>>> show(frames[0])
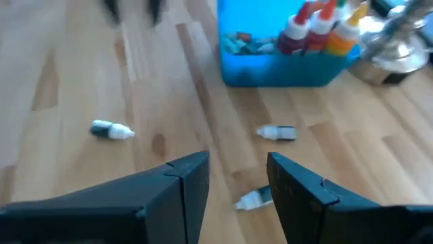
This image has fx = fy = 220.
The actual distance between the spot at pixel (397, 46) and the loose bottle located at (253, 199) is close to 31.7 cm.
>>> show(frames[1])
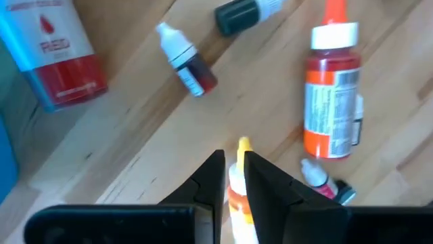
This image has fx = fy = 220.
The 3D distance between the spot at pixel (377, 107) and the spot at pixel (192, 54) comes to 17.8 cm.
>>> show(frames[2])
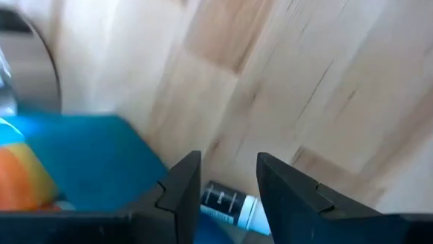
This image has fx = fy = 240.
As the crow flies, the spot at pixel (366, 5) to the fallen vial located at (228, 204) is 11.4 cm.
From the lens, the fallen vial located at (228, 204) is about 13.1 cm away.
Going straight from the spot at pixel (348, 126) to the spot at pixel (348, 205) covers 6.2 cm.
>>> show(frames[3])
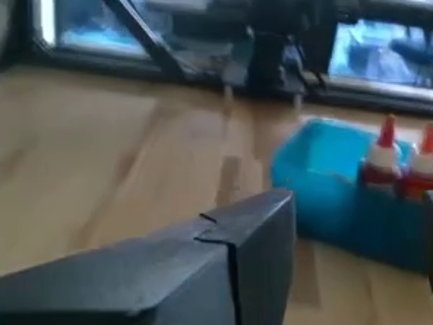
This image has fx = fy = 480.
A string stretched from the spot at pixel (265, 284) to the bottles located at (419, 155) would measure 31.4 cm.
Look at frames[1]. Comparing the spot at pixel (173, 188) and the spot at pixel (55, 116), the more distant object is the spot at pixel (173, 188).
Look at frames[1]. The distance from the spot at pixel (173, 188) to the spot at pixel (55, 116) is 9.6 cm.
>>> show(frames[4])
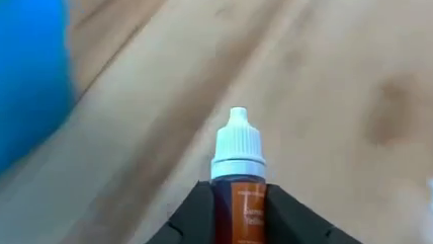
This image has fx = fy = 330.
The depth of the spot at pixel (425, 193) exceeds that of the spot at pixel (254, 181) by 3.7 cm.
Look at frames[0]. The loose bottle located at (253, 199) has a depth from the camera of 23.5 cm.
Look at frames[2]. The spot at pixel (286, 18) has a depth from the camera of 11.5 cm.
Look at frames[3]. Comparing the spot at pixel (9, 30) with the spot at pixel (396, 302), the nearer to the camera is the spot at pixel (396, 302).
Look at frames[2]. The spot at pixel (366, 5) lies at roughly 10.4 cm from the camera.
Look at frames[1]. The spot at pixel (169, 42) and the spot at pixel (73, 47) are 5.1 cm apart.
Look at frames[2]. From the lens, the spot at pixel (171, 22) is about 13.6 cm away.
